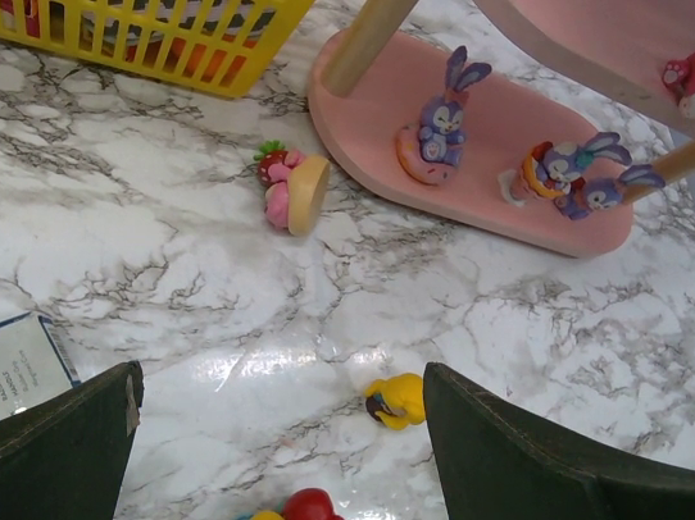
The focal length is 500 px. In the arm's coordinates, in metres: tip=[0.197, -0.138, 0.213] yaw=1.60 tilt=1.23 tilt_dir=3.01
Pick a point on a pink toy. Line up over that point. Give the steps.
Pink toy: at (685, 77)
Spot straight below the gripper: (166, 432)
Error right in the image ≈ 0.271 m
Error up in the image ≈ 0.211 m
Image right, in the arm's axes = (cos(yaw), sin(yaw)) = (cos(1.60), sin(1.60)) = (-0.029, 1.000)
Image up, in the arm's axes = (-sin(yaw), cos(yaw)) = (-1.000, -0.029)
Move = error right × image right + error up × image up = 0.271 × (-0.029, 1.000) + 0.211 × (-1.000, -0.029) = (-0.219, 0.265) m
Goal = tip + move = (0.197, -0.138) + (-0.219, 0.265) = (-0.022, 0.127) m
Length of the move = √((-0.219)² + 0.265²) = 0.344 m
Lined up before the move (within 0.02 m)? 0.344 ≥ 0.02, so no
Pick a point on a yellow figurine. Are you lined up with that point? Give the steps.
Yellow figurine: at (394, 402)
Spot straight below the gripper: (166, 432)
Error right in the image ≈ 0.148 m
Error up in the image ≈ 0.022 m
Image right, in the arm's axes = (cos(yaw), sin(yaw)) = (cos(1.60), sin(1.60)) = (-0.029, 1.000)
Image up, in the arm's axes = (-sin(yaw), cos(yaw)) = (-1.000, -0.029)
Move = error right × image right + error up × image up = 0.148 × (-0.029, 1.000) + 0.022 × (-1.000, -0.029) = (-0.026, 0.147) m
Goal = tip + move = (0.197, -0.138) + (-0.026, 0.147) = (0.171, 0.009) m
Length of the move = √((-0.026)² + 0.147²) = 0.149 m
Lined up (within 0.02 m)? 0.149 ≥ 0.02, so no
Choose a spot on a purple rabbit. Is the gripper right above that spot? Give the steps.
Purple rabbit: at (443, 137)
Spot straight below the gripper: (166, 432)
Error right in the image ≈ 0.198 m
Error up in the image ≈ 0.243 m
Image right, in the arm's axes = (cos(yaw), sin(yaw)) = (cos(1.60), sin(1.60)) = (-0.029, 1.000)
Image up, in the arm's axes = (-sin(yaw), cos(yaw)) = (-1.000, -0.029)
Move = error right × image right + error up × image up = 0.198 × (-0.029, 1.000) + 0.243 × (-1.000, -0.029) = (-0.249, 0.191) m
Goal = tip + move = (0.197, -0.138) + (-0.249, 0.191) = (-0.052, 0.053) m
Length of the move = √((-0.249)² + 0.191²) = 0.314 m
Lined up (within 0.02 m)? 0.314 ≥ 0.02, so no
